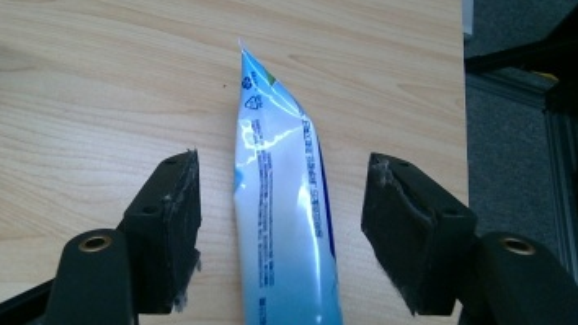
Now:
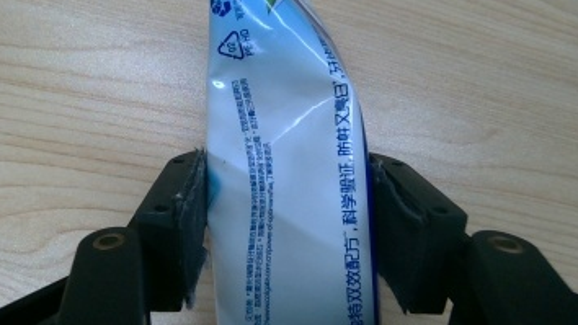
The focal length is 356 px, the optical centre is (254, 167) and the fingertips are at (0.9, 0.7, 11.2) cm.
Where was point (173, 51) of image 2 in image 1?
[210, 116]
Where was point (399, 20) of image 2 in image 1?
[341, 104]
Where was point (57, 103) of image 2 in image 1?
[142, 140]
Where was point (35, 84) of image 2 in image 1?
[129, 129]
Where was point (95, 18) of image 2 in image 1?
[166, 97]
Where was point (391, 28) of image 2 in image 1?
[336, 109]
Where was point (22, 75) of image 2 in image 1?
[121, 125]
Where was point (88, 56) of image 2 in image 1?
[161, 116]
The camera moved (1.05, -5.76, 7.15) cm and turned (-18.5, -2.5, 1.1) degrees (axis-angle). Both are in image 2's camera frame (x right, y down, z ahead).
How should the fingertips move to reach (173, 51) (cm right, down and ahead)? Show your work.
In image 1: (210, 116)
Lens distortion: small
Without the rotation = (210, 116) rotated by (18.5, 2.5, -1.1) degrees = (220, -10)
Shift in y = -10 - 51 = -61 px
Pixels from centre = -10 - 167 = -177 px
Depth = (focal length * move down - pixels from centre * move ahead) / shift = (356 * (-5.76) - (-177) * 7.15) / (-61) = (-2050.56 - (-1265.55)) / (-61) = -785.01 / (-61) = 12.9 cm
Right of the camera = (x - centre x) * depth / focal length = (173 - 254) * 12.9 / 356 = -2.9 cm
Down from the camera = (y - centre y) * depth / focal length = (51 - 167) * 12.9 / 356 = -4.2 cm
From the fingertips = (right, down, depth) - fingertips = (-2.9, -4.2, 12.9) - (0.9, 0.7, 11.2) = (-3.8, -4.9, 1.7) cm
Is that point where the fingertips would close? no
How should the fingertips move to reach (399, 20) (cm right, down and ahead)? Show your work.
In image 1: (341, 104)
Lens distortion: small
Without the rotation = (341, 104) rotated by (18.5, 2.5, -1.1) degrees = (367, -31)
Shift in y = -31 - 20 = -51 px
Pixels from centre = -31 - 167 = -198 px
Depth = (focal length * move down - pixels from centre * move ahead) / shift = (356 * (-5.76) - (-198) * 7.15) / (-51) = (-2050.56 - (-1415.7)) / (-51) = -634.86 / (-51) = 12.4 cm
Right of the camera = (x - centre x) * depth / focal length = (399 - 254) * 12.4 / 356 = 5.1 cm
Down from the camera = (y - centre y) * depth / focal length = (20 - 167) * 12.4 / 356 = -5.1 cm
From the fingertips = (right, down, depth) - fingertips = (5.1, -5.1, 12.4) - (0.9, 0.7, 11.2) = (4.2, -5.8, 1.2) cm
Is that point where the fingertips would close? no
